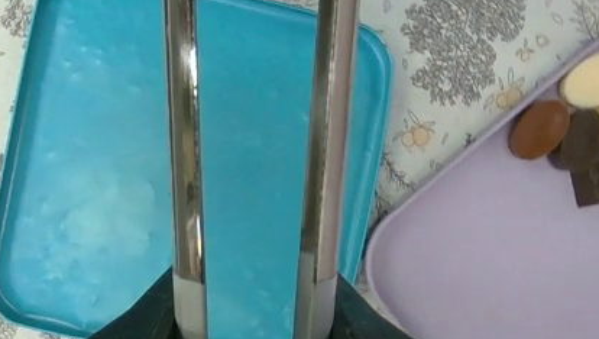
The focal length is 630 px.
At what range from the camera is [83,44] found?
313 millimetres

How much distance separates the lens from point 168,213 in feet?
1.05

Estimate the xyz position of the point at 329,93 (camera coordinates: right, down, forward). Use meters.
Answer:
(0.005, -0.012, 0.102)

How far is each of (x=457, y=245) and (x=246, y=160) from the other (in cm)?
12.7

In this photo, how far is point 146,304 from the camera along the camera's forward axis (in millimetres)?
111

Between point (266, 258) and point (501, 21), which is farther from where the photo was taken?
point (501, 21)

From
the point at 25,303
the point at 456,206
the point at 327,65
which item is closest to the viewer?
the point at 327,65

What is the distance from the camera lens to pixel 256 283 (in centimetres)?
32.9

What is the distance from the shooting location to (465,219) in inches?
13.94

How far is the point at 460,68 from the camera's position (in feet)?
1.17

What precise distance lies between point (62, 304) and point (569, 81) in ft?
0.97

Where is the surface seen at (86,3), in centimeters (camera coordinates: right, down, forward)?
(-10.8, -8.4, 31.4)

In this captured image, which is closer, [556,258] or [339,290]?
[339,290]

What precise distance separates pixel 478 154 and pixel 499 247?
54 millimetres

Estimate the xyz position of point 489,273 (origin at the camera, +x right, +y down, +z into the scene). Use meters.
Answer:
(0.106, 0.058, 0.357)

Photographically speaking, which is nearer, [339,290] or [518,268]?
[339,290]

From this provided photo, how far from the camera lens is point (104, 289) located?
1.025 ft

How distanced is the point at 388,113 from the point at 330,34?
24.2 cm

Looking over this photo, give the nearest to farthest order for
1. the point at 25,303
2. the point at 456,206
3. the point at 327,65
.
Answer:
the point at 327,65 → the point at 25,303 → the point at 456,206

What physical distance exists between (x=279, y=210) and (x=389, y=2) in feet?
0.42

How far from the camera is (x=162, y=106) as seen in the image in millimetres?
320

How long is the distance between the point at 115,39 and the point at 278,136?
9.7cm

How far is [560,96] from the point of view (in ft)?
1.18
